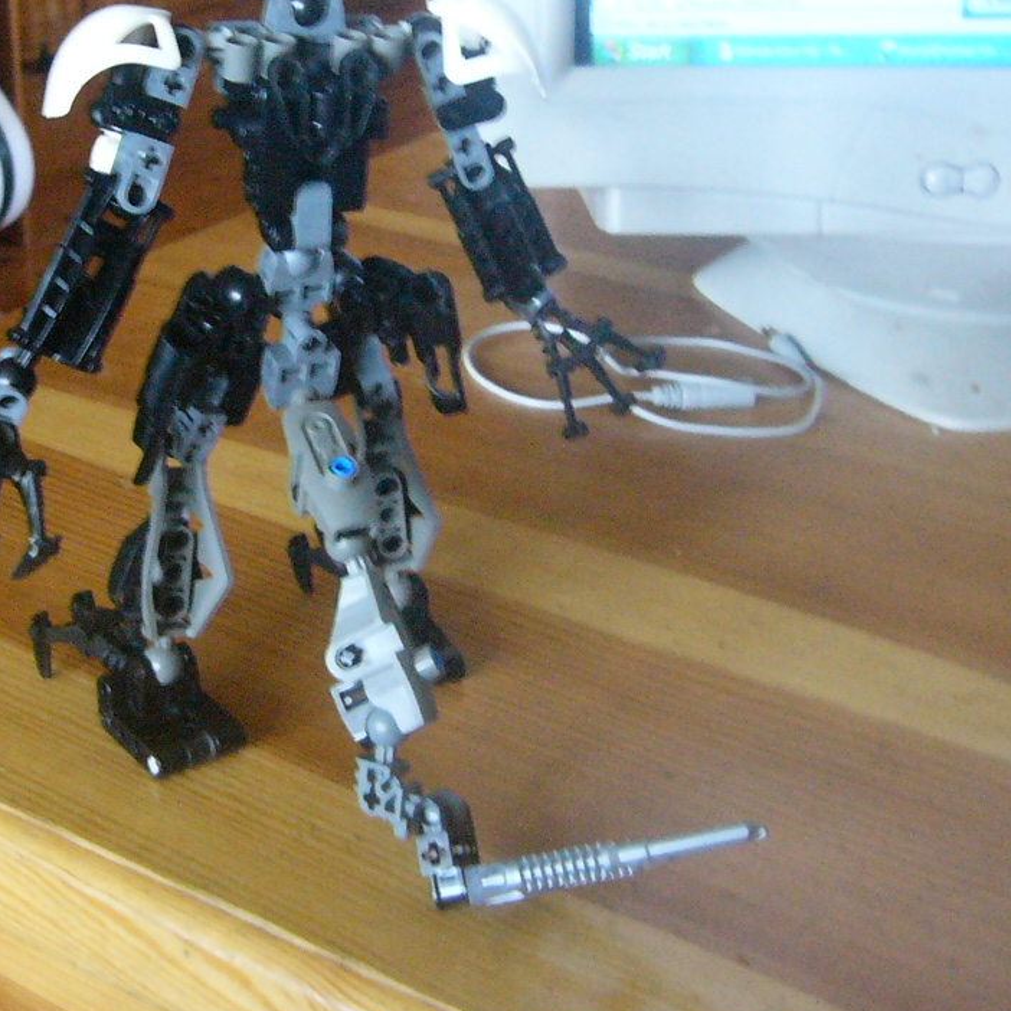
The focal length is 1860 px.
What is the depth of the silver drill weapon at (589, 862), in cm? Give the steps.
Opposite edges: (361, 758), (761, 839)
Real span ≈ 8.7 cm
Span in pixels = √((761 - 361)² + (839 - 758)²) = 408 px
Depth = focal length × real span / span in pixels = 1860 × 8.7 / 408 = 39.7 cm
